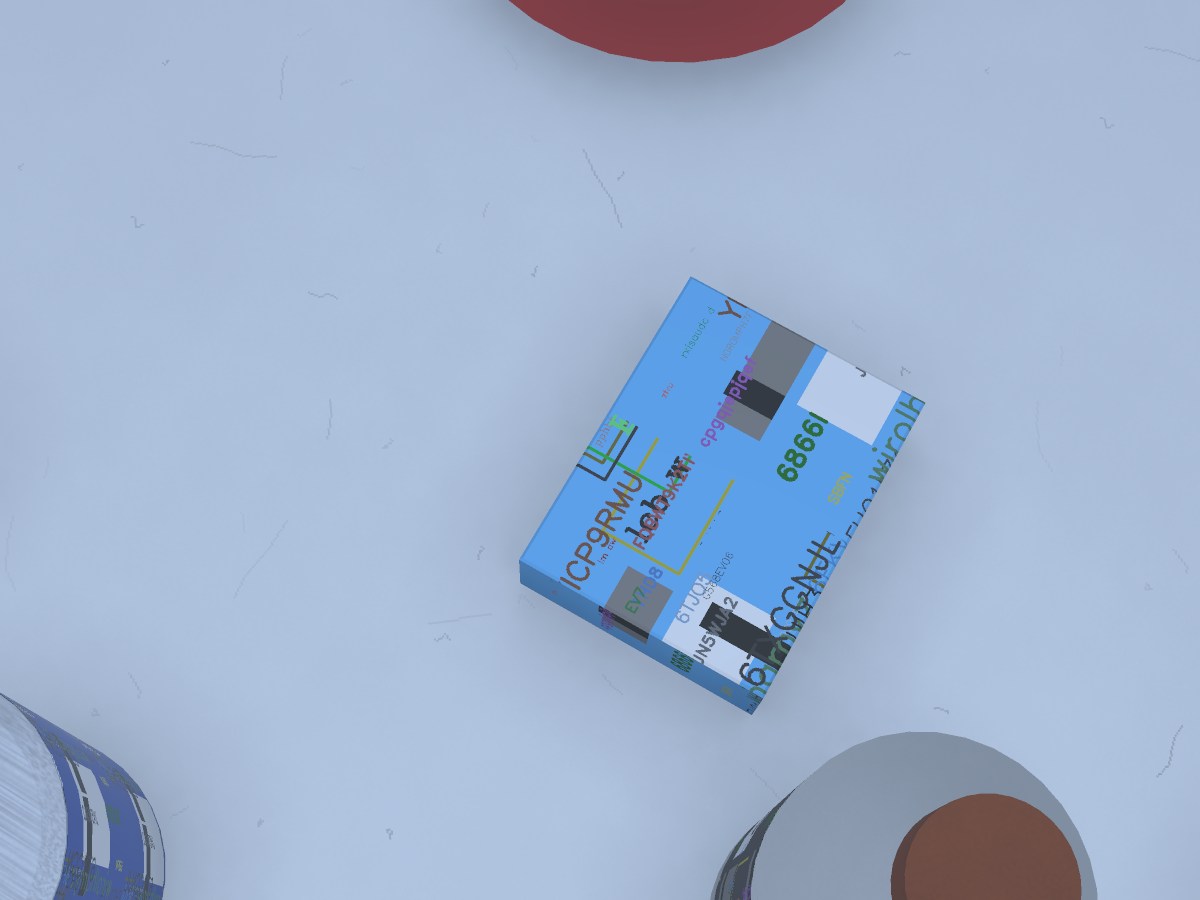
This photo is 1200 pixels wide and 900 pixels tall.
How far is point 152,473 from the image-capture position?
50.3 centimetres

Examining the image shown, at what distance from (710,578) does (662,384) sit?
54 millimetres

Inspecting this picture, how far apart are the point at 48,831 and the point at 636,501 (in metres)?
0.174

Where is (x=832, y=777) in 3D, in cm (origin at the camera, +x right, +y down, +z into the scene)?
(4.6, 6.5, 35.8)

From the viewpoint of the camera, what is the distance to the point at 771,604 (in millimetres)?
468

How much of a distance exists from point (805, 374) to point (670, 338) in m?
0.037

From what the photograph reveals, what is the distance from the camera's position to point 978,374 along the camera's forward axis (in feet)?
1.704

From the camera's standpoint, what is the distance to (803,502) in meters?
0.477

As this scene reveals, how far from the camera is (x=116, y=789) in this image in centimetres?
43.2

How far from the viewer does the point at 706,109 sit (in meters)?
0.542

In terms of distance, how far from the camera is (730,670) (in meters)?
0.463

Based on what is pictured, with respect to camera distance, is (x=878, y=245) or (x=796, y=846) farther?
(x=878, y=245)

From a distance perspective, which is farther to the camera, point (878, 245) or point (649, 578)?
point (878, 245)

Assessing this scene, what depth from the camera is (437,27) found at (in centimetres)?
54.7

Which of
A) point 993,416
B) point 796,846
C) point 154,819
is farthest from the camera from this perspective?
point 993,416

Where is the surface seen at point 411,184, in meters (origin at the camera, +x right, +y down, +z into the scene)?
(-0.055, -0.078, 0.532)

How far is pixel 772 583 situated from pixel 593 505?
5.1cm

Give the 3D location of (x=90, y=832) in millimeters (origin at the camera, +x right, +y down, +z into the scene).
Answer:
(-110, 82, 391)

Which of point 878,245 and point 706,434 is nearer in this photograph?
point 706,434

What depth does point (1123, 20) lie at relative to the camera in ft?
1.821

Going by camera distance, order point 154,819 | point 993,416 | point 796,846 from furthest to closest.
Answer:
point 993,416, point 154,819, point 796,846

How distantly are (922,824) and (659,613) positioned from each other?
0.536 feet

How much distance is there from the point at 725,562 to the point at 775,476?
2.7 cm
